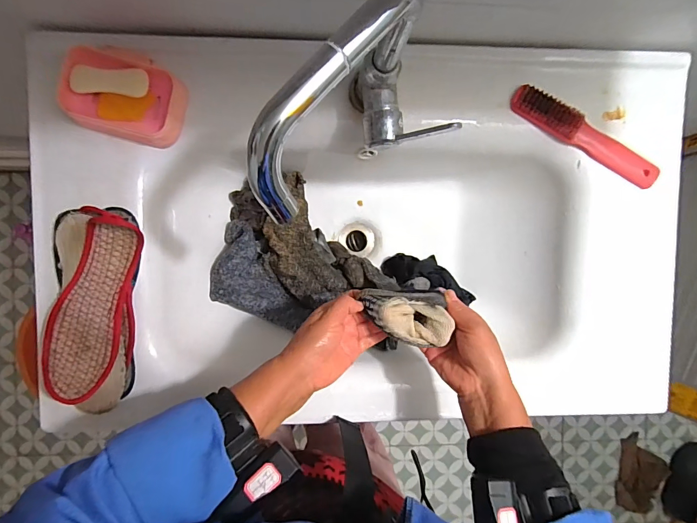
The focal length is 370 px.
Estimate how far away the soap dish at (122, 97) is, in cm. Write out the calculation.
Opposite edges: (60, 75), (186, 111)
Actual size across the view: about 14.8 cm
Apparent size = sqrt((186 - 60)^2 + (111 - 75)^2) = 131 px
Distance = focal length * actual size / apparent size = 370 * 14.8 / 131 = 41.8 cm
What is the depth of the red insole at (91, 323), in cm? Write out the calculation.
Opposite edges: (98, 208), (83, 413)
Actual size across the view: about 23.4 cm
Apparent size = sqrt((98 - 83)^2 + (413 - 208)^2) = 206 px
Distance = focal length * actual size / apparent size = 370 * 23.4 / 206 = 42.0 cm
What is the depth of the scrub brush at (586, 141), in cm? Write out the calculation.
Opposite edges: (512, 94), (658, 177)
Actual size across the view: about 21.0 cm
Apparent size = sqrt((658 - 512)^2 + (177 - 94)^2) = 168 px
Distance = focal length * actual size / apparent size = 370 * 21.0 / 168 = 46.2 cm
